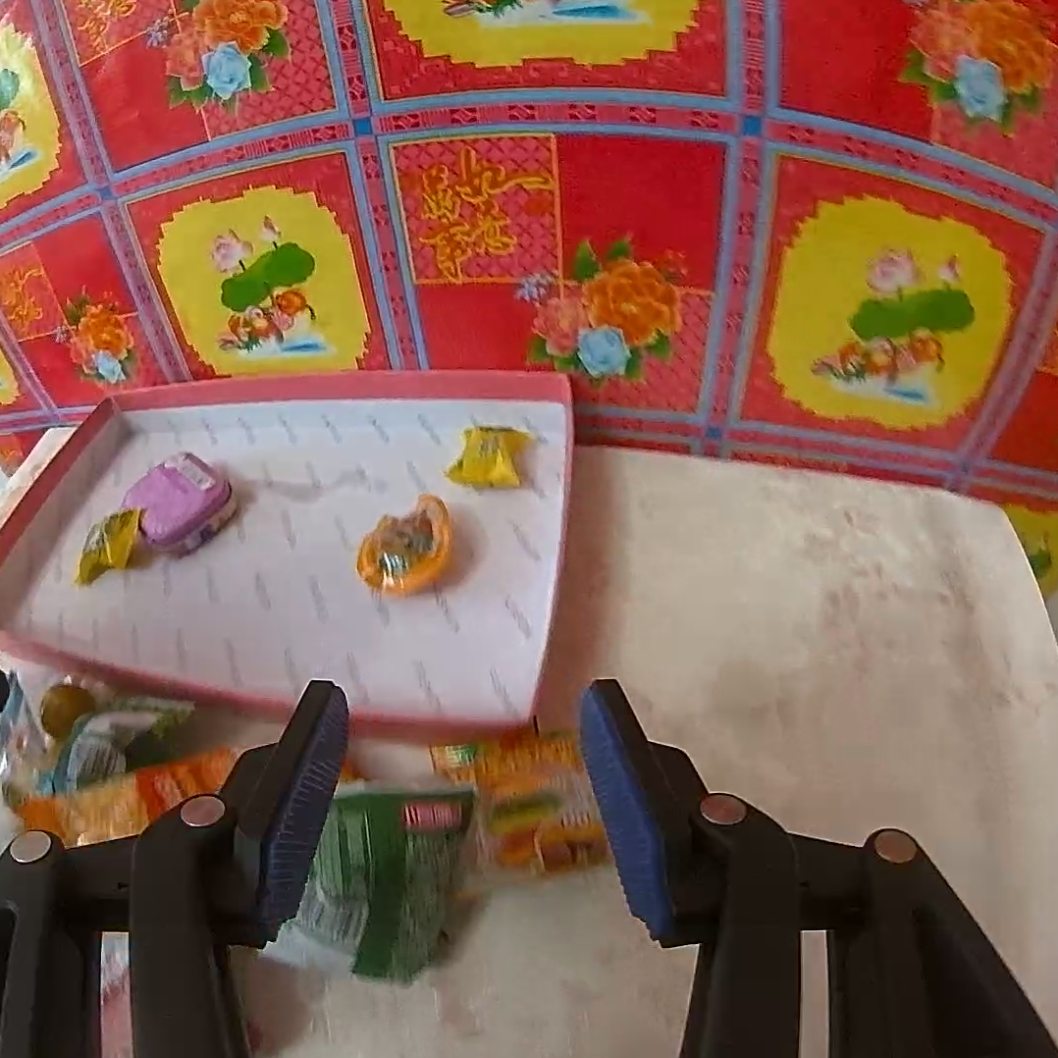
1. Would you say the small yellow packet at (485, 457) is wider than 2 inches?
nope
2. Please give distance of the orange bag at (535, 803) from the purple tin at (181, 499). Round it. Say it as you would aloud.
eight inches
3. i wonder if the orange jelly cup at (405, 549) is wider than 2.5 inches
nope
